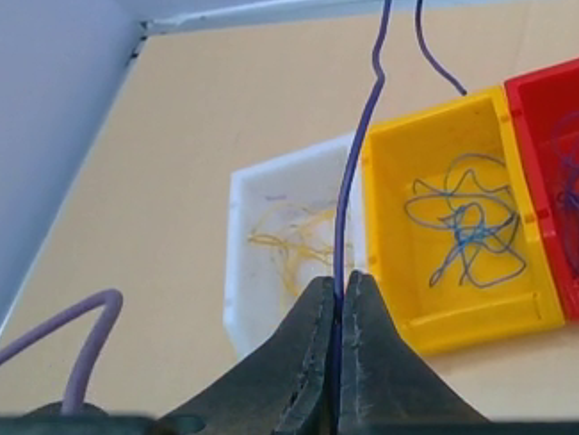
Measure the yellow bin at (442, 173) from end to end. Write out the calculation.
Actual size ≈ 17.9 cm
Edge pixels: (419, 113), (479, 341)
Size in the image = √((479 − 419)² + (341 − 113)²) = 236 px
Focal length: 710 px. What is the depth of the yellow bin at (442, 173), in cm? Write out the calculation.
Distance from the camera = focal length × actual size ÷ size in the image = 710 × 17.9 ÷ 236 = 53.9 cm
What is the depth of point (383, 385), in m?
0.087
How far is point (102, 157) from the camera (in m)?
0.815
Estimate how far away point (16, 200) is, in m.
0.800
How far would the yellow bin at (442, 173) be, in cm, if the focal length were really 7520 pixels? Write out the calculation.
Distance from the camera = focal length × actual size ÷ size in the image = 7520 × 17.9 ÷ 236 = 570.4 cm
